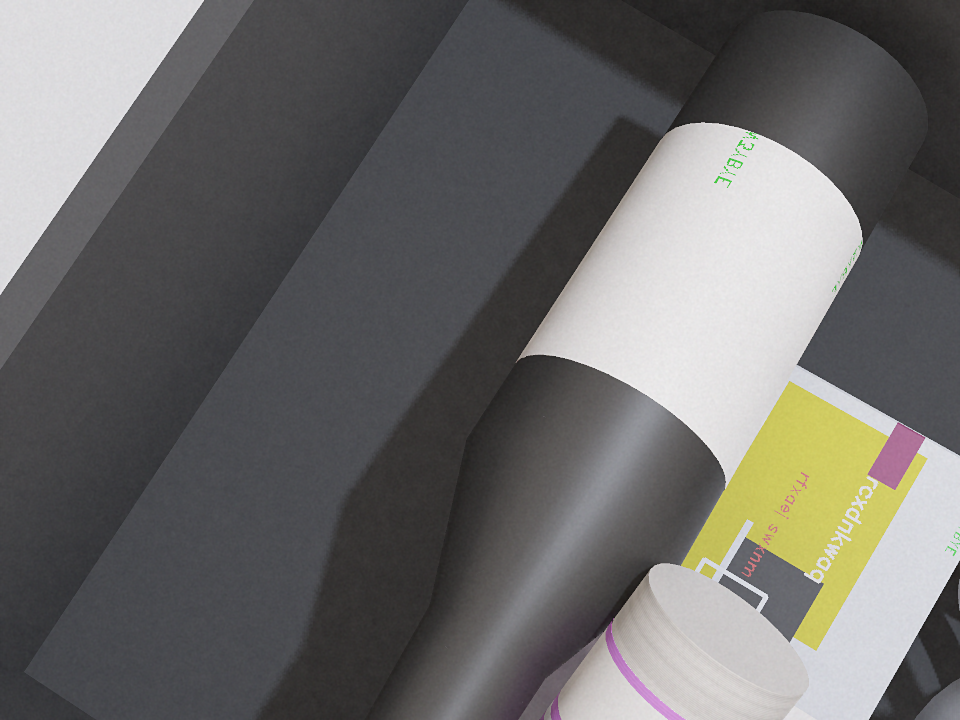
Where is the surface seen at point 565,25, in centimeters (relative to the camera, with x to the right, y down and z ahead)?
(2.8, -11.0, 49.7)

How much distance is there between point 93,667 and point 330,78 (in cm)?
19.5

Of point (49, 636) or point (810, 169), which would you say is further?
point (49, 636)

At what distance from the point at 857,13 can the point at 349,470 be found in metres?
0.202

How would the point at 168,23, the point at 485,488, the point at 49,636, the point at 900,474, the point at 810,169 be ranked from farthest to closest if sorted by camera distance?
the point at 168,23 → the point at 49,636 → the point at 900,474 → the point at 810,169 → the point at 485,488

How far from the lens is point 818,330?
480mm

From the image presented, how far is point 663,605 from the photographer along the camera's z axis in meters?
0.330

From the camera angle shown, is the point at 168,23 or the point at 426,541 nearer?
the point at 426,541

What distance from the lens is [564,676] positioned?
1.317 ft

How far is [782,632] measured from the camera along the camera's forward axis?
0.397m

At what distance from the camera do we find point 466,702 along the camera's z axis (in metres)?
0.335

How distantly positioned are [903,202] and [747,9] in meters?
0.085

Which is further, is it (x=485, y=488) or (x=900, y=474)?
(x=900, y=474)

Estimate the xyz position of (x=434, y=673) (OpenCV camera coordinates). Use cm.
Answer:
(-1.0, 7.0, 33.8)

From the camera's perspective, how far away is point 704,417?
352 millimetres

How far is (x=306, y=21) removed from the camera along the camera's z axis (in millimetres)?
362

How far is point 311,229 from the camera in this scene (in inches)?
18.88

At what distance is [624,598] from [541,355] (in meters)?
0.060

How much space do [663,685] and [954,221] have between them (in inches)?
8.94

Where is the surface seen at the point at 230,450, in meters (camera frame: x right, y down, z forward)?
(-0.078, 0.028, 0.474)

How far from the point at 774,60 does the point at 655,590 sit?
141 mm

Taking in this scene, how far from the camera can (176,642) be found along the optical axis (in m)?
0.465

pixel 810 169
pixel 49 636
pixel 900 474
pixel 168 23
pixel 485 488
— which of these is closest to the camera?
pixel 485 488
